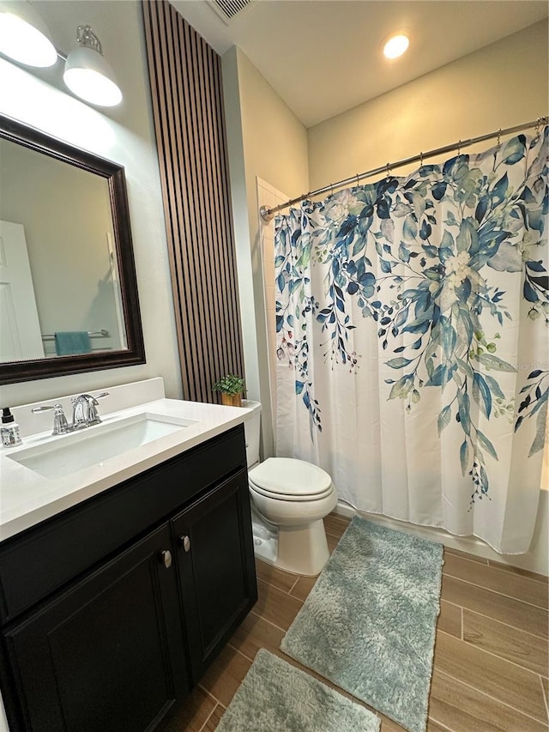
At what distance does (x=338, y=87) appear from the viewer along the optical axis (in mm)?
1902

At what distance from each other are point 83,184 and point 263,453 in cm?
163

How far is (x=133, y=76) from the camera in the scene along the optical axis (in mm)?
1285

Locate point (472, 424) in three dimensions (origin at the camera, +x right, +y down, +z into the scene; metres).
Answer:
(0.93, 0.27, 1.40)

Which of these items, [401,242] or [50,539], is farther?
[401,242]

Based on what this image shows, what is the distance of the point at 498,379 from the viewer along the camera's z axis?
1294mm

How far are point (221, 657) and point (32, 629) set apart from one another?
32.9 inches

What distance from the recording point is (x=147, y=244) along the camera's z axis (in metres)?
1.35

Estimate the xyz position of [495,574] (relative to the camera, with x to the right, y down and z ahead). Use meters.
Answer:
(1.04, 0.99, 1.41)

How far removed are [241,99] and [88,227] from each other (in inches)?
46.4

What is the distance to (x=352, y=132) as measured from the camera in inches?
83.9

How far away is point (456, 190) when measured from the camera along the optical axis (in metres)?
1.28

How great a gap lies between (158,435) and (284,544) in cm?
87

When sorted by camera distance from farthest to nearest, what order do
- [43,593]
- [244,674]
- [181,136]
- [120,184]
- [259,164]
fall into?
1. [259,164]
2. [181,136]
3. [120,184]
4. [244,674]
5. [43,593]

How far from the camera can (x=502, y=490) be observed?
1348 millimetres

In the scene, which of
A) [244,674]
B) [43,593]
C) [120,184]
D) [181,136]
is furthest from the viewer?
[181,136]

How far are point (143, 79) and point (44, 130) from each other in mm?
595

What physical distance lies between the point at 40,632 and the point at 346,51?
2.64 m

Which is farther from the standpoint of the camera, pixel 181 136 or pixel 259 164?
pixel 259 164

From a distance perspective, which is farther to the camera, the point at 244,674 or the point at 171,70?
the point at 171,70

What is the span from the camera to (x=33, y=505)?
1.83ft

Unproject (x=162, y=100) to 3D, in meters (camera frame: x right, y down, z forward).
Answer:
(-0.52, -1.23, 1.38)

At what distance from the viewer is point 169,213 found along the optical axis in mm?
1425
